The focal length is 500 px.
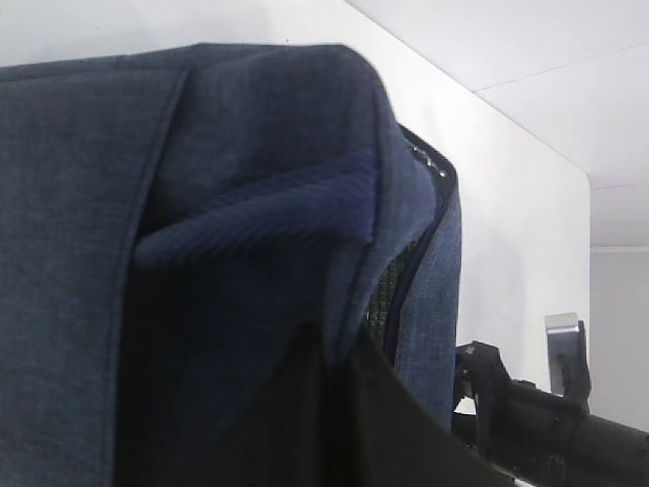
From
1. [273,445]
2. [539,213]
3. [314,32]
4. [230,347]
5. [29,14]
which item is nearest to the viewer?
[273,445]

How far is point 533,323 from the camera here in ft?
2.06

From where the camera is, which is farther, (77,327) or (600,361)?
(600,361)

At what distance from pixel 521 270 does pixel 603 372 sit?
73.8 cm

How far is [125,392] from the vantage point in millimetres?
142

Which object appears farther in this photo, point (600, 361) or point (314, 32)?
point (600, 361)

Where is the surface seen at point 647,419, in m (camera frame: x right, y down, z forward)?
(0.686, 0.374, 1.094)

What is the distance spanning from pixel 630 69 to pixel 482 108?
5.62 inches

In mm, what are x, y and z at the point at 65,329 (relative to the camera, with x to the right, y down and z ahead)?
(-76, 25, 149)

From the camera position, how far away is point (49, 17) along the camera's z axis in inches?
10.39

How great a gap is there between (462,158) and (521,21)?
149mm

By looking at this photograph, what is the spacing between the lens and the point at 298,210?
12.0 centimetres

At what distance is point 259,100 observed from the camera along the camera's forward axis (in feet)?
0.45

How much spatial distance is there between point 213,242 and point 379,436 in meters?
0.07

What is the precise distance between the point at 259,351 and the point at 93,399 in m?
0.05

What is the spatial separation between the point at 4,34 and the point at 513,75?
1.446 ft

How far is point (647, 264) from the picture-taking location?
1136mm

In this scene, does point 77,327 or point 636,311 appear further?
point 636,311

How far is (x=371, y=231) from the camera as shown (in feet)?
0.38

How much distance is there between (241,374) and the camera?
129 mm

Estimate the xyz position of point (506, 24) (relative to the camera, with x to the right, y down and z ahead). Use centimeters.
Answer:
(15.6, -18.8, 43.1)

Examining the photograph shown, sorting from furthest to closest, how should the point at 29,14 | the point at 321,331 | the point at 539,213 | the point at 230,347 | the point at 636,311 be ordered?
1. the point at 636,311
2. the point at 539,213
3. the point at 29,14
4. the point at 230,347
5. the point at 321,331

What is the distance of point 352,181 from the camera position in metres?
0.12
